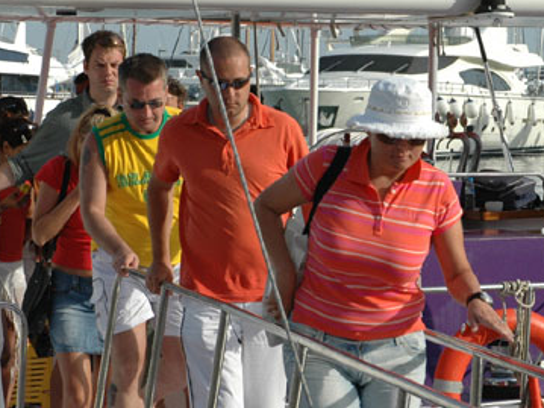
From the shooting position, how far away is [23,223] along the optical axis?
20.7ft

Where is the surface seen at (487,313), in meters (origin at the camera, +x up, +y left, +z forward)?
(-0.35, -0.69, 4.16)

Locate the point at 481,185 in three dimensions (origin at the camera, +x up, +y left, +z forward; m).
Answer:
(0.12, -1.35, 8.33)

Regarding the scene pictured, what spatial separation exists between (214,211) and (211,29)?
30.1 ft

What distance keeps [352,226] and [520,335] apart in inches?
49.9

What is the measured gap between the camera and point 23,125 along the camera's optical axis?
635 centimetres

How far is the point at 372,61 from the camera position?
3289 cm

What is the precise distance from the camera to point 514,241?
7498 mm

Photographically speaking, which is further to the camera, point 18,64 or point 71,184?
point 18,64

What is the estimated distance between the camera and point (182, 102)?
677 centimetres

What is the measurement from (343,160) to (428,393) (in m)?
1.36

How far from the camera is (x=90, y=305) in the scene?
5632 millimetres

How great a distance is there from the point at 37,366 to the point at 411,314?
10.9 ft

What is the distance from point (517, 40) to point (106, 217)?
45.3 m

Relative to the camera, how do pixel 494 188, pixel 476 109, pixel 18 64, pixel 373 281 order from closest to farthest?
pixel 373 281 → pixel 494 188 → pixel 18 64 → pixel 476 109

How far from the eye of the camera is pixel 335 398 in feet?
13.3

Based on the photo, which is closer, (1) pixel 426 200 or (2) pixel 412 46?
(1) pixel 426 200

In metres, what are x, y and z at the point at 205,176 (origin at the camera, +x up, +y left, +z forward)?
(0.10, 0.24, 4.76)

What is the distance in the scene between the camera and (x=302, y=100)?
27426 mm

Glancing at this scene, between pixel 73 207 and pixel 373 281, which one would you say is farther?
pixel 73 207

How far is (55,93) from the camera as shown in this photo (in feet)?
89.6

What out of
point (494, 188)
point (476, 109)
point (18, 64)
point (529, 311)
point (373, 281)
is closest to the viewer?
point (373, 281)

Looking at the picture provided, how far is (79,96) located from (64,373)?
55.4 inches
